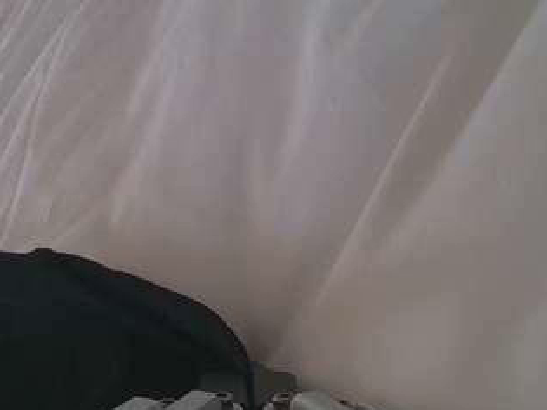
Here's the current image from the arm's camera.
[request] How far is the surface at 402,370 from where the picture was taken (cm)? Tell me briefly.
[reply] The surface at 402,370 sits about 16 cm away.
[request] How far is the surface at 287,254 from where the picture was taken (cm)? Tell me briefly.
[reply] The surface at 287,254 sits about 21 cm away.
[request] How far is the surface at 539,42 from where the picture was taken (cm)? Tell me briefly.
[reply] The surface at 539,42 sits about 20 cm away.
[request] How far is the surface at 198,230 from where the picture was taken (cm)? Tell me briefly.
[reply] The surface at 198,230 sits about 24 cm away.
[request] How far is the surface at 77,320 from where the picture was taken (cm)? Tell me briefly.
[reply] The surface at 77,320 sits about 24 cm away.
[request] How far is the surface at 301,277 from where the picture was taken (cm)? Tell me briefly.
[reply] The surface at 301,277 sits about 20 cm away.
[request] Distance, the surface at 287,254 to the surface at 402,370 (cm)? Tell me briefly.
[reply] About 6 cm, straight-line.
